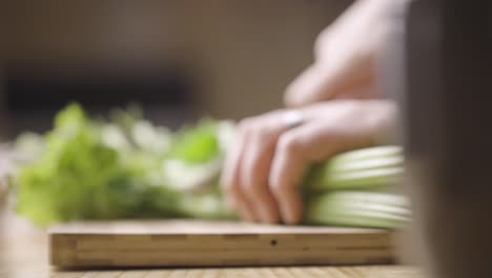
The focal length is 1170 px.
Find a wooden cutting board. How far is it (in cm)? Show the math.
Location: (213, 245)
Opposite edges: (49, 242), (393, 249)
Size in pixels = √((393 − 49)² + (249 − 242)²) = 344 px
Actual size ≈ 29.0 cm
Depth = focal length × actual size / size in pixels = 1170 × 29.0 / 344 = 98.6 cm
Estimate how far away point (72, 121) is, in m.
1.290
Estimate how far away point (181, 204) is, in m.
1.343
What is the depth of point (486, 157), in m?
0.681
